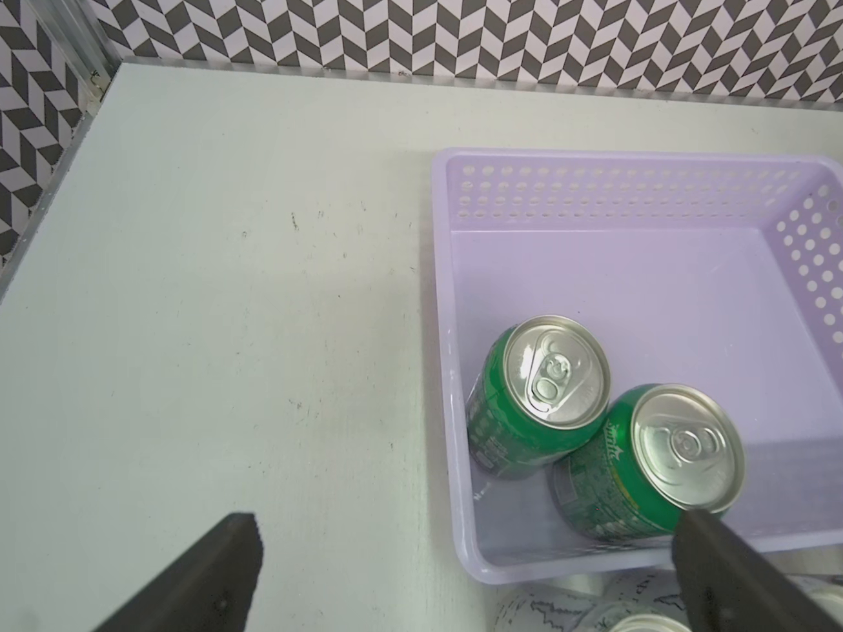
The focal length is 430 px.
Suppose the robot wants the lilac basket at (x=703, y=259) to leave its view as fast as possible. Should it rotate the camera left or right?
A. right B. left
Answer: B.
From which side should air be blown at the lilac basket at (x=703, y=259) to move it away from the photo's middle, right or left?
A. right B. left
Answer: B.
